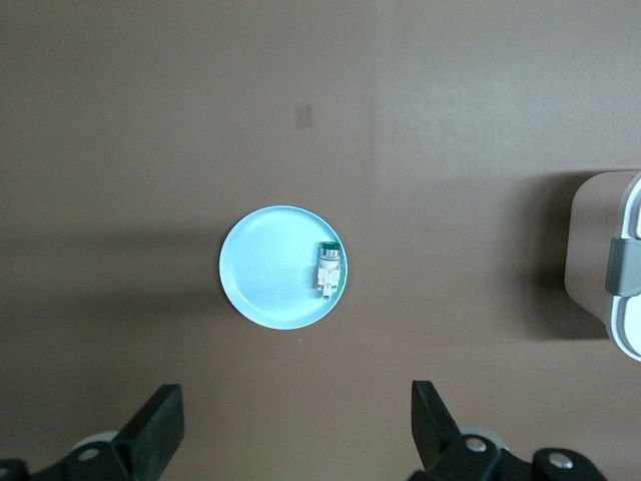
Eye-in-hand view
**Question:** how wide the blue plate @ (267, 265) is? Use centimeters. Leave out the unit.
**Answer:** 18.5

